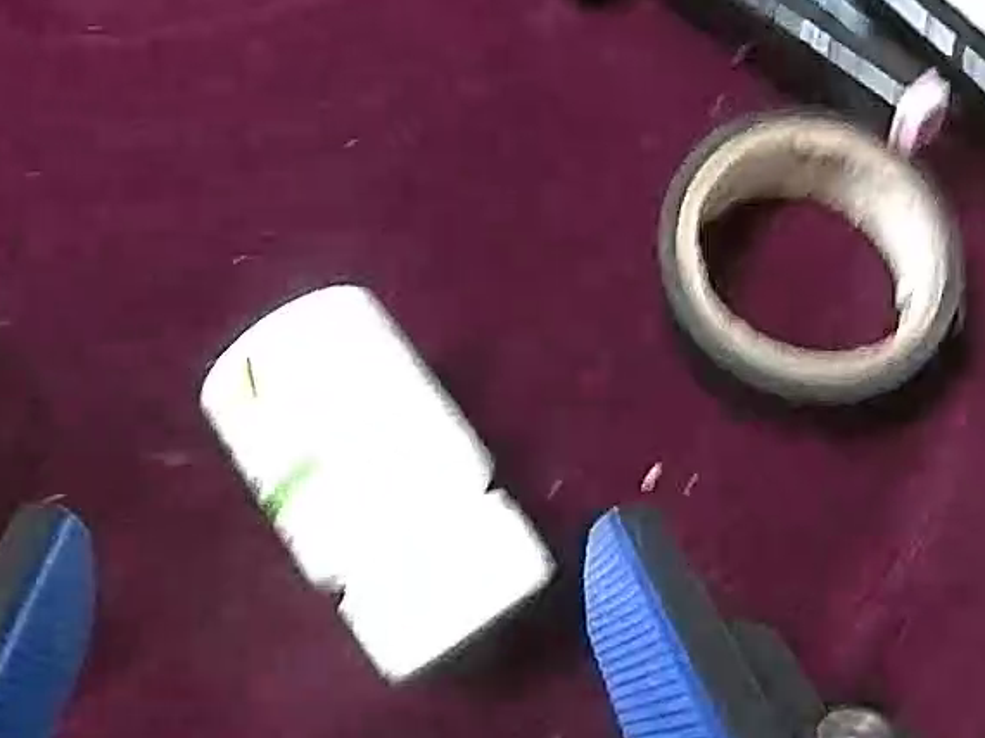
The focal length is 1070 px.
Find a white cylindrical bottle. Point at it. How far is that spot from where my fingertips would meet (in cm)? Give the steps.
Where the fingertips would meet: at (343, 558), depth ≈ 12.9 cm
White cylindrical bottle: at (379, 484), depth ≈ 15.8 cm
Ahead = object depth - fingertip depth = 15.8 - 12.9 = 2.9 cm
Right of the fingertips ≈ 0.6 cm
Down from the fingertips ≈ -0.3 cm
Total distance = sqrt(ahead^2 + right^2 + down^2) = sqrt(2.9^2 + 0.6^2 + (-0.3)^2) = 3.0 cm
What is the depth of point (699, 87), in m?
0.215
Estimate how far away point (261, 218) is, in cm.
21.8
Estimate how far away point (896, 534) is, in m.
0.162
